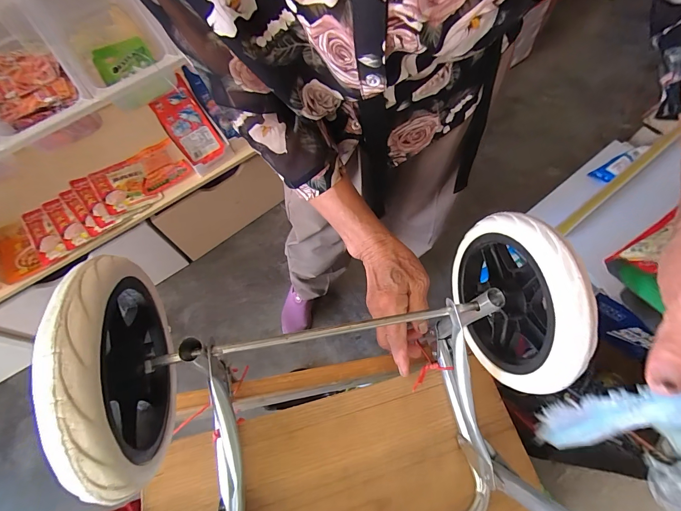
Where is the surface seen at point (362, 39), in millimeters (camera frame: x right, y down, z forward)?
(15, -150, 231)

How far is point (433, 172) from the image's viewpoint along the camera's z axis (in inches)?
22.95

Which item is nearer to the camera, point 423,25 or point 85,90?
point 423,25

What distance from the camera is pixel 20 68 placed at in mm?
753

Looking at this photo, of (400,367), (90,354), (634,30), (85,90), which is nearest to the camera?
(90,354)

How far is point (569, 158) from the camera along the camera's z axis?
1.40 meters

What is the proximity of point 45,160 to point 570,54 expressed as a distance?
2283 millimetres

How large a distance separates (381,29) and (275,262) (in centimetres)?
102.4

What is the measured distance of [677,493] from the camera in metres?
0.16

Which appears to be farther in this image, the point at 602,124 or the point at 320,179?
the point at 602,124

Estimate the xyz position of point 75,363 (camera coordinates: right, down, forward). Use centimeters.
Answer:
(-12.5, 5.1, 15.7)

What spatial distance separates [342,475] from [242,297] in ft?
3.00

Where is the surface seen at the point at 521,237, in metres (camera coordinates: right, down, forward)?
(0.138, -0.014, 0.254)

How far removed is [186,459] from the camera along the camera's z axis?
30.2 centimetres

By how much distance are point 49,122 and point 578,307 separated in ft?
3.17

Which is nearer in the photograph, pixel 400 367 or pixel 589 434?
pixel 589 434

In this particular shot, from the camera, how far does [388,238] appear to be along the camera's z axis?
1.190ft

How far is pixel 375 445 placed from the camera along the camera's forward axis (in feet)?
1.05

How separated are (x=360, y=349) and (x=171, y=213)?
0.71 metres

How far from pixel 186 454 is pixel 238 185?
2.843 feet

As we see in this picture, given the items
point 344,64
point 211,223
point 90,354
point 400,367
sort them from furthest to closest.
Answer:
1. point 211,223
2. point 400,367
3. point 344,64
4. point 90,354

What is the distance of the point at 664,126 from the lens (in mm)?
1214

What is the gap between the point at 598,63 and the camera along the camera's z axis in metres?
1.67
